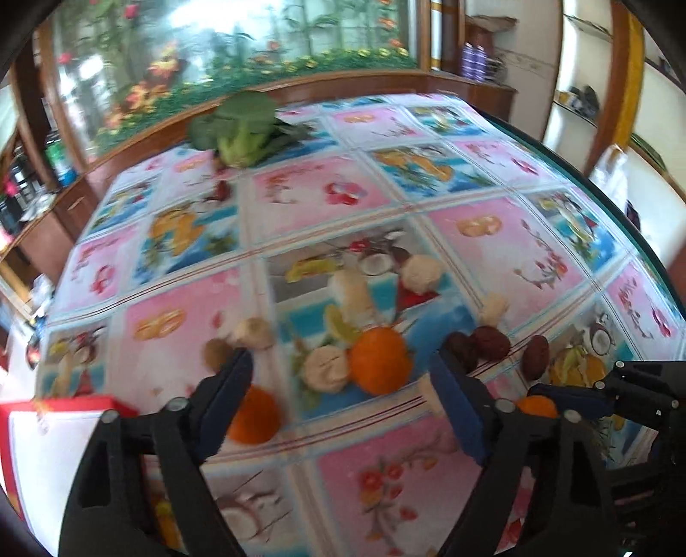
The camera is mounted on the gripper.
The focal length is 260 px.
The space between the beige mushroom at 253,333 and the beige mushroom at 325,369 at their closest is 29 millimetres.
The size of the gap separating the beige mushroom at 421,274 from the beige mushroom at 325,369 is 66 millimetres.
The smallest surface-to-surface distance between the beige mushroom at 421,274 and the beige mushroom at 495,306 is 33 millimetres.
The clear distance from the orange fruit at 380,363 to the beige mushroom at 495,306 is 57 millimetres.
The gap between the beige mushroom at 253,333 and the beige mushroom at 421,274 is 91 millimetres.
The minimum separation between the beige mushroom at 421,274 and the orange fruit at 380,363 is 47 millimetres.
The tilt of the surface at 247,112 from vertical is 37 deg.
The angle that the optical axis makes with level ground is 52 deg.
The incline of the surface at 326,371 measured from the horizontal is 19 deg.
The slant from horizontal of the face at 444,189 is 0 deg.
